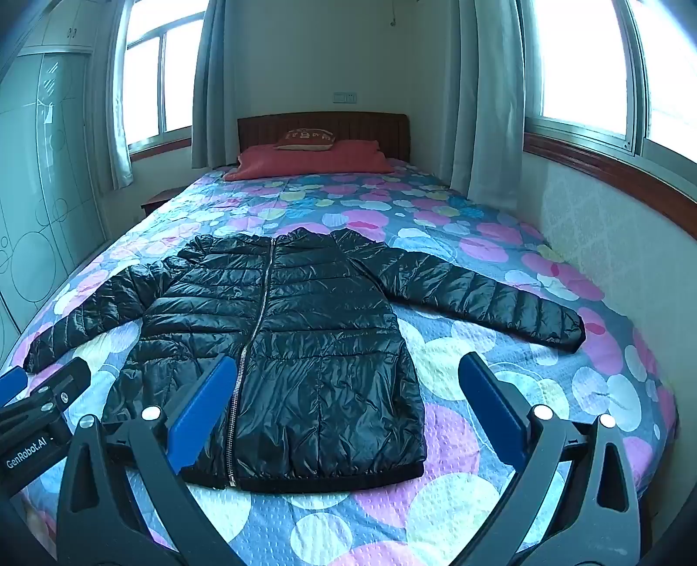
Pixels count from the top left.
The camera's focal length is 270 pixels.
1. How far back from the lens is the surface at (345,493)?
18.9 cm.
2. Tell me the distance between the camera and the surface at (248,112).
153.2 cm.
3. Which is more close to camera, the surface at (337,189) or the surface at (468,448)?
The surface at (468,448).
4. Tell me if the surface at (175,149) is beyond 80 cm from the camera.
Yes.
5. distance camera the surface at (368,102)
161.2 cm.
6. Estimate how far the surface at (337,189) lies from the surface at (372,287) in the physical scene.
71.8 cm.
